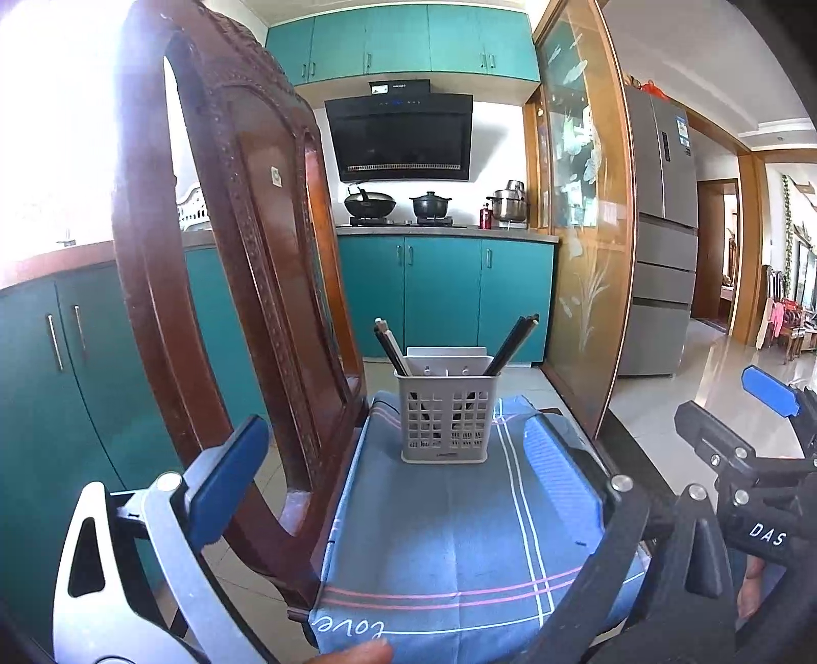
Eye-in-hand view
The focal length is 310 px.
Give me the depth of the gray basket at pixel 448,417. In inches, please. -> 16 inches
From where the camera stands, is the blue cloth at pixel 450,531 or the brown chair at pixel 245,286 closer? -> The brown chair
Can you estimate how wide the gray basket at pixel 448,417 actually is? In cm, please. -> 13 centimeters
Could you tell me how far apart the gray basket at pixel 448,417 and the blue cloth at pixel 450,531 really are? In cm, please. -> 16 centimeters
